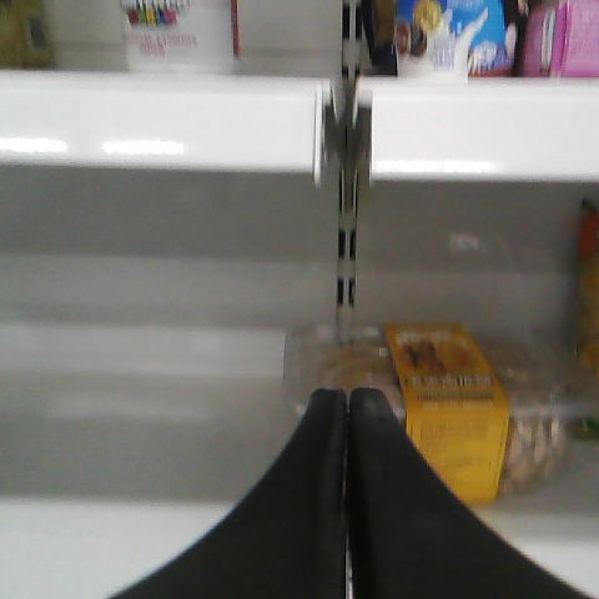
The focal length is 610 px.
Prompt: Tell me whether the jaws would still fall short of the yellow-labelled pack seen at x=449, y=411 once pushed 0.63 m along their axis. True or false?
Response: False

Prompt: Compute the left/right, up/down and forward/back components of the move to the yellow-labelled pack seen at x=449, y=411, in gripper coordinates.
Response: Right by 0.071 m / down by 0.165 m / forward by 0.261 m

